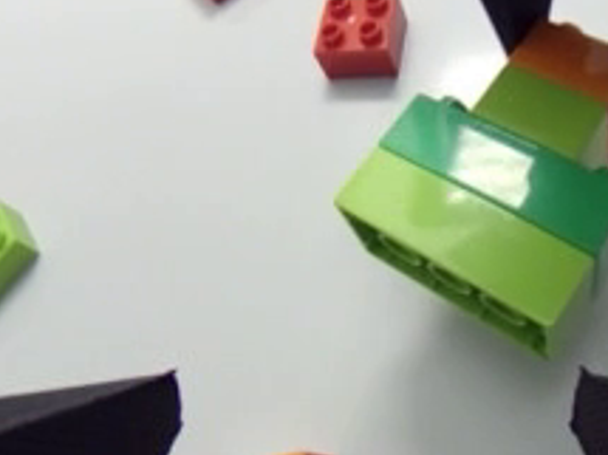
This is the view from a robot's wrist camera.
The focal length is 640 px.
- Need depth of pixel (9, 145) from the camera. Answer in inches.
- About 13.1 in.
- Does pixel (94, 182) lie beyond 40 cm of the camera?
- Nope.
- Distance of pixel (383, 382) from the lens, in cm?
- Looks like 21.0 cm.
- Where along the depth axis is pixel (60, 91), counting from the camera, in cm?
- Depth: 33.2 cm.
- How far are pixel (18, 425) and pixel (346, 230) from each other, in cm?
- My estimate is 17.7 cm.
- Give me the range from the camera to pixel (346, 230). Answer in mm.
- The camera is 237 mm from pixel (346, 230).
